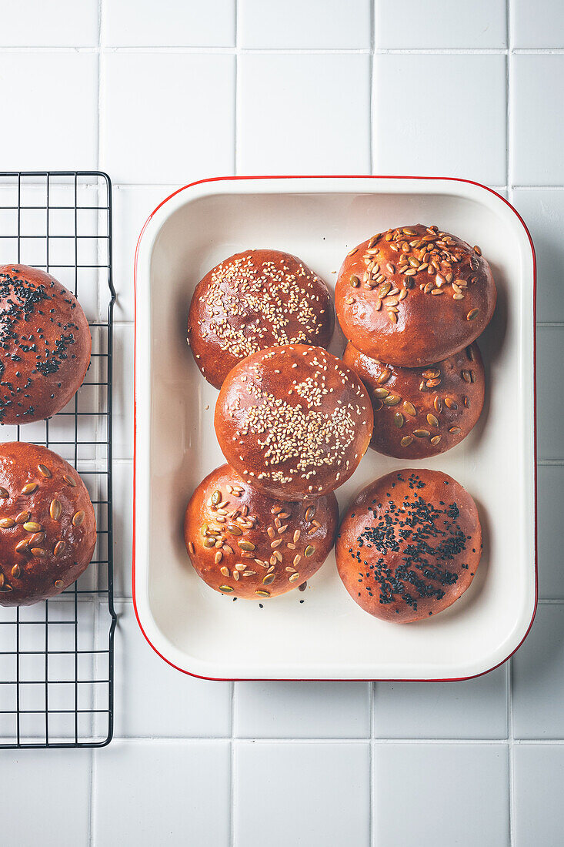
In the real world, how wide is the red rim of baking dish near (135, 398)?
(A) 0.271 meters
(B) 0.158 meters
(A)
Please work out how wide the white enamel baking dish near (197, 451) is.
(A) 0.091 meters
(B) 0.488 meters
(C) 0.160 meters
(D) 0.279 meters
(D)
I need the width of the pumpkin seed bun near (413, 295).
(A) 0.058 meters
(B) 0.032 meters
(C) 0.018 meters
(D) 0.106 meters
(D)
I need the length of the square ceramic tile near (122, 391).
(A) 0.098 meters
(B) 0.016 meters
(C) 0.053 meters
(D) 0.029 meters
(A)
